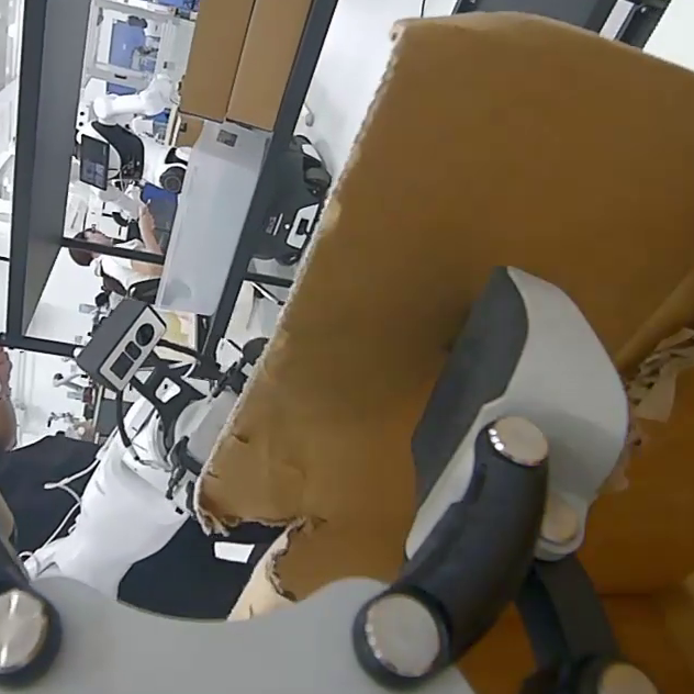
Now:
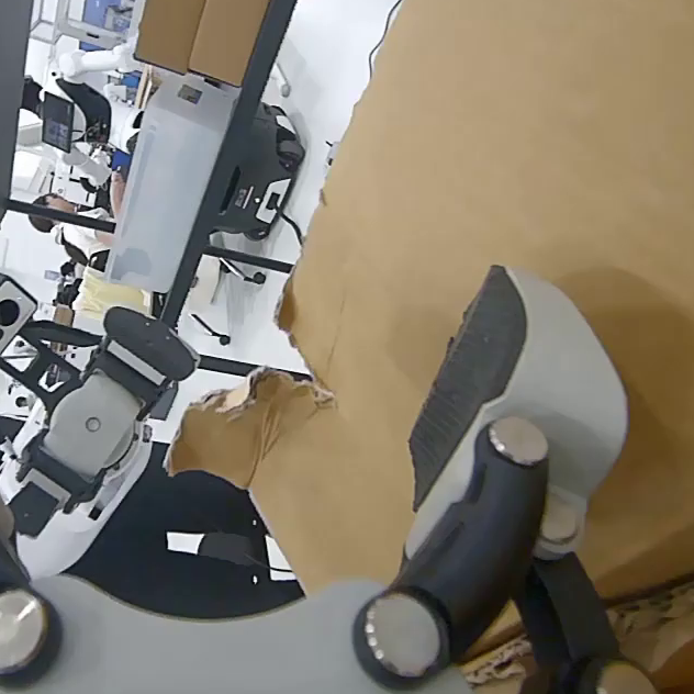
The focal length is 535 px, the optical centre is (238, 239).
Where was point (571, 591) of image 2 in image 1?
on the gripper
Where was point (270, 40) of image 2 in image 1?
[297, 88]
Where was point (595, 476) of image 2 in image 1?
on the gripper
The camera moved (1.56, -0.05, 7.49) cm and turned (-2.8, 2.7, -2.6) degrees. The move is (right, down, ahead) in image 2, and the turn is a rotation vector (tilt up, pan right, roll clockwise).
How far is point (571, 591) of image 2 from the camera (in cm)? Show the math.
Same point in image 1: it moves with the camera, so can't triangulate
Depth by eye ~ 7.4 cm
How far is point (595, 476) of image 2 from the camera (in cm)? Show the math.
Same point in image 1: it moves with the camera, so can't triangulate
Depth by eye ~ 7.7 cm
